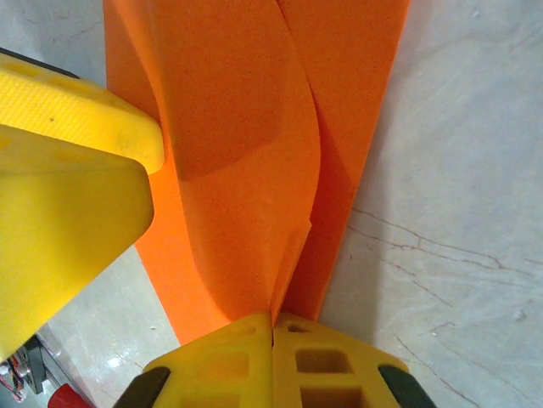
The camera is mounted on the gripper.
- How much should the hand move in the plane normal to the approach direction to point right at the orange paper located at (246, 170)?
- 0.3 inches to the left, 1.7 inches up
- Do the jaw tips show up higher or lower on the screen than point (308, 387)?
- higher
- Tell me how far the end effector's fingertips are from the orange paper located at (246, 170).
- 1.8 inches
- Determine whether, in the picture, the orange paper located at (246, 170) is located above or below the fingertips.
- above
